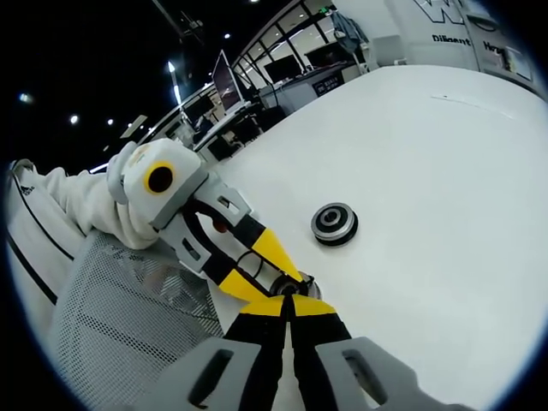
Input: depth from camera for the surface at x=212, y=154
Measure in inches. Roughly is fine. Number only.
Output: 114
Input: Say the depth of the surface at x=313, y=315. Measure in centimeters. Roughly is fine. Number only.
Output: 8
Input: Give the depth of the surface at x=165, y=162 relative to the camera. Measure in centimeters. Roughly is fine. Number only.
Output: 12
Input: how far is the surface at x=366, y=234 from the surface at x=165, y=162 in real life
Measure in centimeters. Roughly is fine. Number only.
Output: 18
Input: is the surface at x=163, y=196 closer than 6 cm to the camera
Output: nope
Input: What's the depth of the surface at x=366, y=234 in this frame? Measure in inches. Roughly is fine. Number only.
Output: 6
